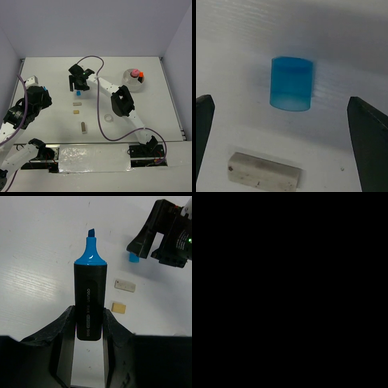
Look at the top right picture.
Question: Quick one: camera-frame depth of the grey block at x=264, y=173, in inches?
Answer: roughly 8.1 inches

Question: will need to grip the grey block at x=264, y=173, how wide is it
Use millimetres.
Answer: roughly 22 millimetres

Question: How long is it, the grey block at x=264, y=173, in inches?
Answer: roughly 2.1 inches

